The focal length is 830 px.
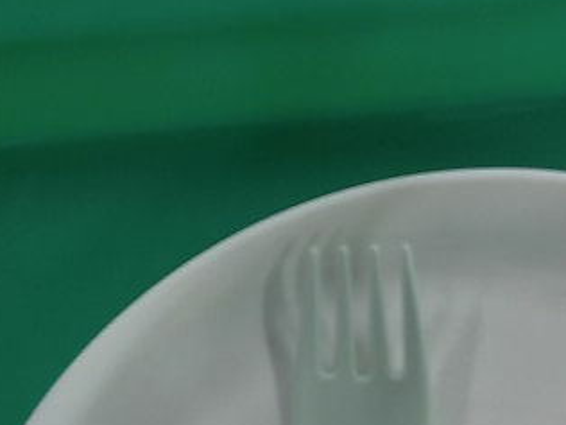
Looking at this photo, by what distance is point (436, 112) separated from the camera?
0.162m

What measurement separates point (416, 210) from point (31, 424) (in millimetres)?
73

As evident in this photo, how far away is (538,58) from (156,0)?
6.8 centimetres

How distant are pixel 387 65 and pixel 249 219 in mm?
39

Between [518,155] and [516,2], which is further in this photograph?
[518,155]

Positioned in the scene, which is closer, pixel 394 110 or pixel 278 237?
pixel 278 237

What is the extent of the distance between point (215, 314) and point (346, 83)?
0.048 m

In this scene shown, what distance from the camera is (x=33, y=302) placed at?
160 mm

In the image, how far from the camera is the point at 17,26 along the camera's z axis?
13.0cm

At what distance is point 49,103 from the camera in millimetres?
150

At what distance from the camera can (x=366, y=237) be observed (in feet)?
0.477

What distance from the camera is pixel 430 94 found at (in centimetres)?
15.8

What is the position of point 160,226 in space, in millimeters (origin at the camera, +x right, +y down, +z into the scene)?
(-24, 3, 161)

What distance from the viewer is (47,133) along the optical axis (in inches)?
6.27

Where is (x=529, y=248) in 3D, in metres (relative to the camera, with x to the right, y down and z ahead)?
(0.043, 0.006, 0.146)

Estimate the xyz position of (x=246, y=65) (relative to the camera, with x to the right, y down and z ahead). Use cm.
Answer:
(-0.6, -2.5, 14.3)

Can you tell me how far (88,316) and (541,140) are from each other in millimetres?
94

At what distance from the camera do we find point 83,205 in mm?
161

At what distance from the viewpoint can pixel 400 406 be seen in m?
0.149
